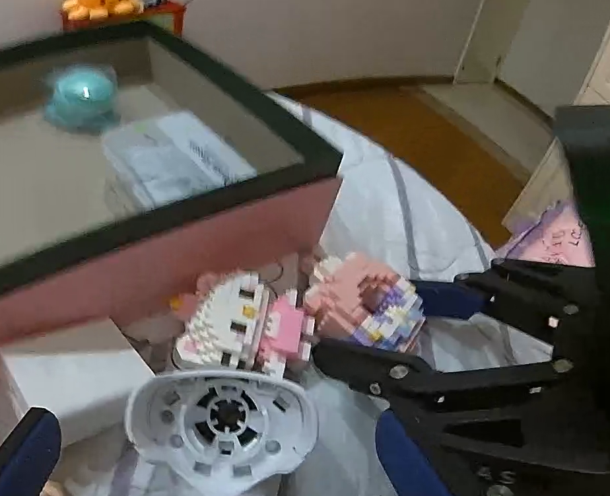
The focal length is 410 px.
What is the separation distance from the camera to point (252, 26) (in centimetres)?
147.4

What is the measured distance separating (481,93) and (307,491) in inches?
138.87

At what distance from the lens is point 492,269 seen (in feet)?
0.667

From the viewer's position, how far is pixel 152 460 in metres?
0.100

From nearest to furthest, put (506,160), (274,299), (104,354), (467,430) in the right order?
(467,430), (104,354), (274,299), (506,160)

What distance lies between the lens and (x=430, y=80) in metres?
2.652

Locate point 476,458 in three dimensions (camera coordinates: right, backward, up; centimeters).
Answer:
(5.3, -9.9, -5.7)

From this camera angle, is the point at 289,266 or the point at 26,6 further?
the point at 26,6

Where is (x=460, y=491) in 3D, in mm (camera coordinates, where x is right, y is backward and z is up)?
(35, -69, -47)

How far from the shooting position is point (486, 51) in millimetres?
2924

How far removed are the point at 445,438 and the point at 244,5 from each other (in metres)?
1.636

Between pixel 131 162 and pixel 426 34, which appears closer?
pixel 131 162

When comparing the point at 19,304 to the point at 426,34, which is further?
the point at 426,34

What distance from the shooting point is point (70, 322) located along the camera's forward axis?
136 mm

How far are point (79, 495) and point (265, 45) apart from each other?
69.63 inches

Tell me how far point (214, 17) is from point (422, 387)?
1547 millimetres

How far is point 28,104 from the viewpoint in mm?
252

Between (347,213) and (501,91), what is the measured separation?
390.9 centimetres

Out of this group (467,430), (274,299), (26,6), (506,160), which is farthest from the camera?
(506,160)

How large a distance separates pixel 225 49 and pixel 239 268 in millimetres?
1531

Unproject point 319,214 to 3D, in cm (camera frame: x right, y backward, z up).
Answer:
(0.7, -20.8, 1.7)

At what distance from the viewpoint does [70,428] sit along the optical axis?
10.9 cm

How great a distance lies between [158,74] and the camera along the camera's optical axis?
0.298 metres
